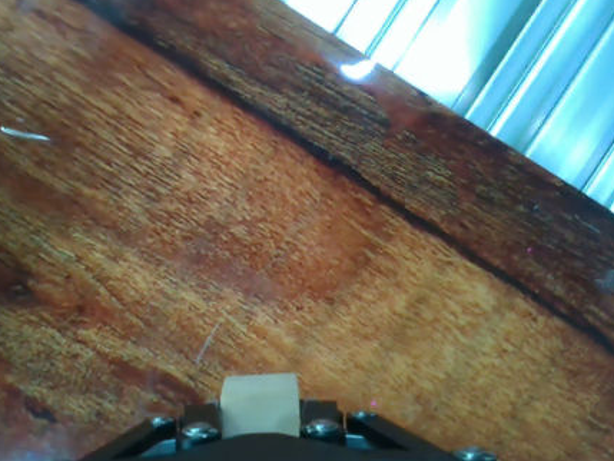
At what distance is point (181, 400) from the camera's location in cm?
36.5

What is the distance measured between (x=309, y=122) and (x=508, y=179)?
0.117 meters

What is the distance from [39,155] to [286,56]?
15.1cm

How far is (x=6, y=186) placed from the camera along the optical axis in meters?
0.360

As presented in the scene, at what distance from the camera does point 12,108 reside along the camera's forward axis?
1.180ft

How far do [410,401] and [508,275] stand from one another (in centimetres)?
9.0

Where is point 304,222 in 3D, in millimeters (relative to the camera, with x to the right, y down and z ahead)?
(-2, -4, 367)

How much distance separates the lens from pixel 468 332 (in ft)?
1.219

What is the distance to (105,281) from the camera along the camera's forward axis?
1.190ft

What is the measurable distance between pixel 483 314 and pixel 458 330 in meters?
0.016

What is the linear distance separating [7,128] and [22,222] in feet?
0.177

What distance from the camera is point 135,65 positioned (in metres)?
0.362

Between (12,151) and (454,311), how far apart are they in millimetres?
267

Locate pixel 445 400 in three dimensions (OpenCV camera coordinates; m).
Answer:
(0.078, 0.096, 0.371)

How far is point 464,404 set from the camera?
1.219 feet

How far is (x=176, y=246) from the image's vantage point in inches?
14.34

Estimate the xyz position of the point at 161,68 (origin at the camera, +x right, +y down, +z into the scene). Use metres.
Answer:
(-0.083, -0.092, 0.363)

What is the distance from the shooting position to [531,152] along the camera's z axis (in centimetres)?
37.3
